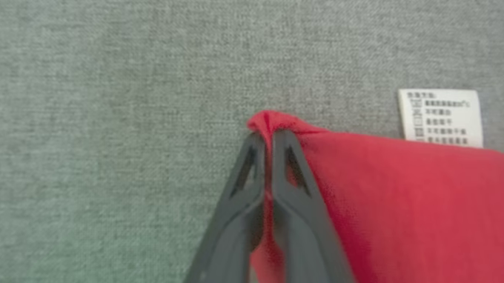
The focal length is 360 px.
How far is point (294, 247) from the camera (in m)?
0.070
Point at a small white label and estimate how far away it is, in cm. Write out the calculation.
Pixel: (439, 111)
Edge pixels: (441, 89), (441, 143)
Size in pixels = 143 - 89 = 54 px
Real size ~ 1.7 cm
Depth = focal length * real size / size in pixels = 360 * 1.7 / 54 = 11.3 cm
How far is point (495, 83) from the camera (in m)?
0.116
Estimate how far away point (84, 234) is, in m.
0.094
